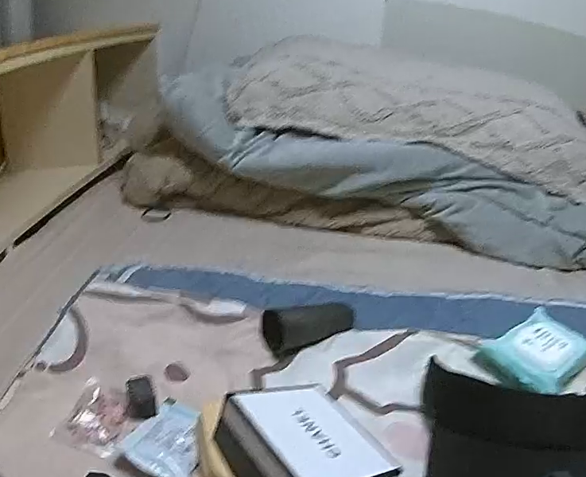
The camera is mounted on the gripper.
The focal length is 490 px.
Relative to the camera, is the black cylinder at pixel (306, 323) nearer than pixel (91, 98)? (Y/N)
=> Y.
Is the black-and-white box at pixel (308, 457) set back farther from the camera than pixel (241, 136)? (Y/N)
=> N.
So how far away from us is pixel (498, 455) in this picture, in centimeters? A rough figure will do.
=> I'd estimate 32 cm.
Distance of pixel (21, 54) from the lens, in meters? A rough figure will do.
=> About 0.63 m from the camera.
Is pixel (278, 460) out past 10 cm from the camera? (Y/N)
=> Y.
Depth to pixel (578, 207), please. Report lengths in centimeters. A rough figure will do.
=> I'd estimate 72 cm.
